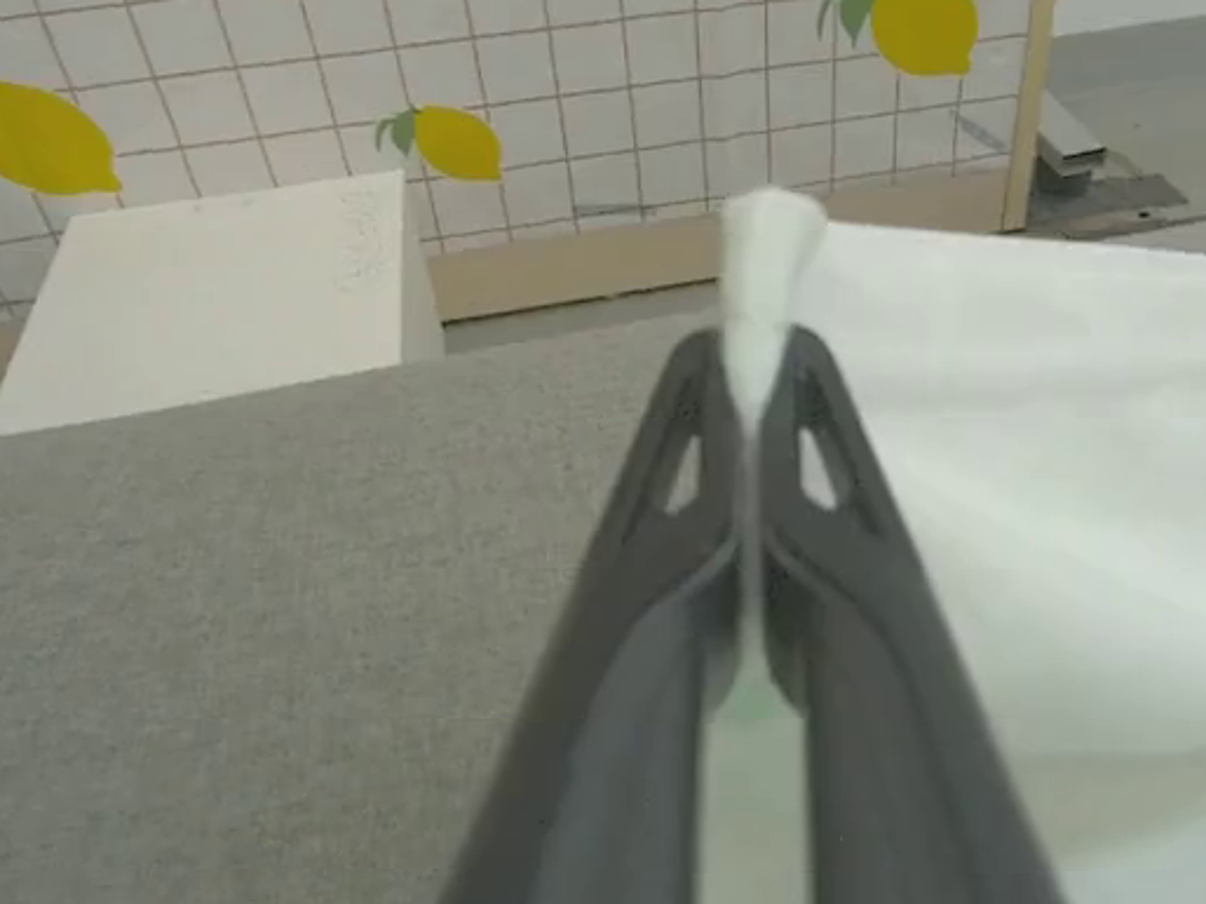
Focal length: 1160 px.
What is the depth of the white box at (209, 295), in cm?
68.3
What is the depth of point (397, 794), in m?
0.209
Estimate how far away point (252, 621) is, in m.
0.246
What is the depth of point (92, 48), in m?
0.708
